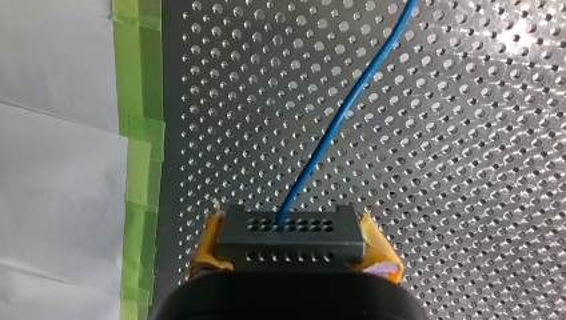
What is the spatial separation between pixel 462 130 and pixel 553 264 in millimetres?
188

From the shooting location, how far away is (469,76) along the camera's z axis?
0.373 metres

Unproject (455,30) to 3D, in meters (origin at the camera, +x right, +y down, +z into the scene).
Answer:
(0.152, -0.126, 0.359)

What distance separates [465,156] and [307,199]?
16.6 cm

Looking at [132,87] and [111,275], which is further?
[111,275]

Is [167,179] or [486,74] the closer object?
[486,74]

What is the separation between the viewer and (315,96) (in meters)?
0.399

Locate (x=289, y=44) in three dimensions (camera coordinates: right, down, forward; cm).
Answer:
(0.4, -12.1, 38.3)

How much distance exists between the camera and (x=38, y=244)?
542 mm

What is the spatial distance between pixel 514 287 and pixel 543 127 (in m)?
0.186

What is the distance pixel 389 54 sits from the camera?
0.374m

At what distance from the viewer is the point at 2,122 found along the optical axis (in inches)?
18.39

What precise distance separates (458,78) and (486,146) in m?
0.074

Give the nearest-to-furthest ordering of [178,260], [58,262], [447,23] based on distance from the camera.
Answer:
[447,23] → [178,260] → [58,262]

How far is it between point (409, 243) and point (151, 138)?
0.308 meters

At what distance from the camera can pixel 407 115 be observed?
0.394 m

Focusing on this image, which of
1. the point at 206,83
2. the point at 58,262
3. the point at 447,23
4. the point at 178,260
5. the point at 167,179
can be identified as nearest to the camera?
the point at 447,23

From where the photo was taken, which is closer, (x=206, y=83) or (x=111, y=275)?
(x=206, y=83)

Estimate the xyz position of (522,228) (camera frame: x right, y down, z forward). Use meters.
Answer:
(0.250, 0.060, 0.424)

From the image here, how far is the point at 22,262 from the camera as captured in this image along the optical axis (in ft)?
1.846

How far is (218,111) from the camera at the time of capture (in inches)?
16.48

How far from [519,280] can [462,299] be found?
65 mm

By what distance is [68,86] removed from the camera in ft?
1.423
